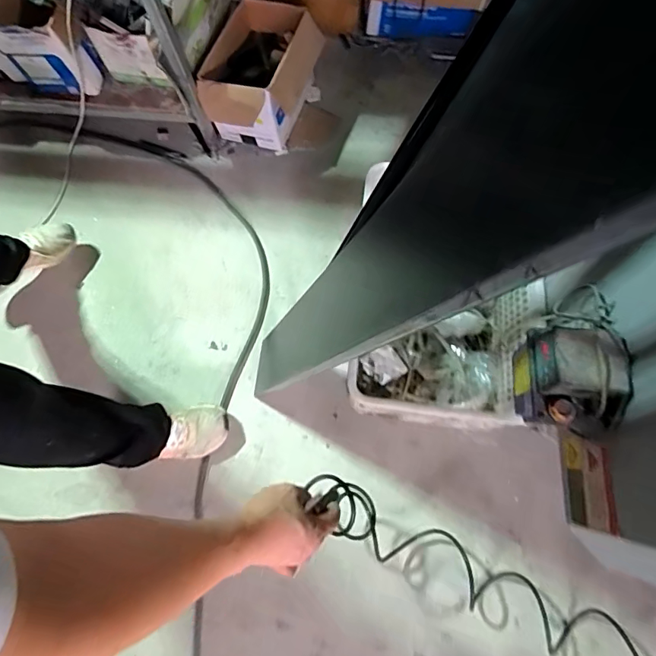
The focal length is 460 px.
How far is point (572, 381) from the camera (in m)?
0.626
